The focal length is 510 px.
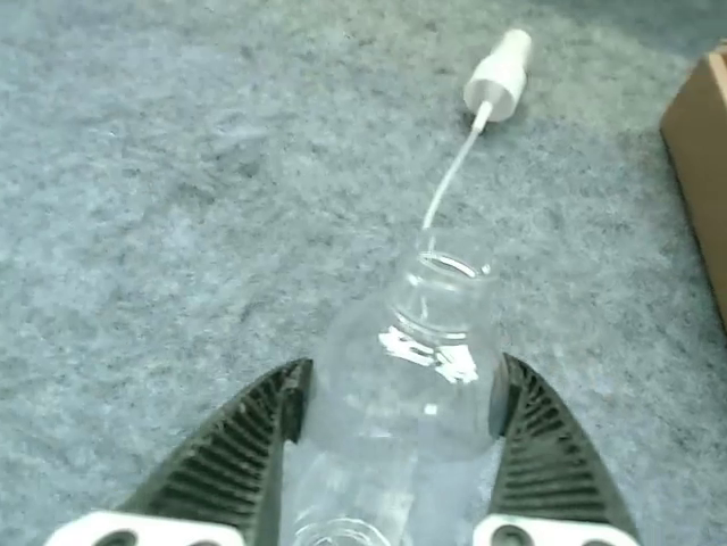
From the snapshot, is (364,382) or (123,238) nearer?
(364,382)

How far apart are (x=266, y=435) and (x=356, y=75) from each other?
189 mm

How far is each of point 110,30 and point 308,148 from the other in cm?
12.2

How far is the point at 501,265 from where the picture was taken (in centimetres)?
20.5

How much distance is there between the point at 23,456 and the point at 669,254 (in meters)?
0.254

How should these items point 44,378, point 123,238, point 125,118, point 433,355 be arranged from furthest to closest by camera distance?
point 125,118
point 123,238
point 44,378
point 433,355

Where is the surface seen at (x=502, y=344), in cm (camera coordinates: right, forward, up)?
(4.8, 19.4, -2.7)

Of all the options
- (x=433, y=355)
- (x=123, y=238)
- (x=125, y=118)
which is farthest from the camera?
(x=125, y=118)

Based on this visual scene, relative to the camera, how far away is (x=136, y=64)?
24.4 cm

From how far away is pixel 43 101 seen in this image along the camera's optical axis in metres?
0.236

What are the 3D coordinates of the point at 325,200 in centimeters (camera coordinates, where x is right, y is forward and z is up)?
(-2.2, 21.7, 3.1)

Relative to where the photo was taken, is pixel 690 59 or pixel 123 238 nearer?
pixel 123 238

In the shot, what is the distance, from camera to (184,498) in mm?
79

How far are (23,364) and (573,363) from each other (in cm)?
20.5

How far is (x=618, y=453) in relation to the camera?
180 millimetres

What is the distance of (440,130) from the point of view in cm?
22.9

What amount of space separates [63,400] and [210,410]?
54 millimetres

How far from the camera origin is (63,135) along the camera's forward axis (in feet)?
0.752

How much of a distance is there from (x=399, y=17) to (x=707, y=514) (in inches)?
9.64

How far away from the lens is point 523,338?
195mm

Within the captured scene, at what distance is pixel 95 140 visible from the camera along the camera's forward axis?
0.749ft

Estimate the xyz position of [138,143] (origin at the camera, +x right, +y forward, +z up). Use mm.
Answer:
(-106, 228, 57)

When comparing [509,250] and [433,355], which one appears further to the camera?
[509,250]
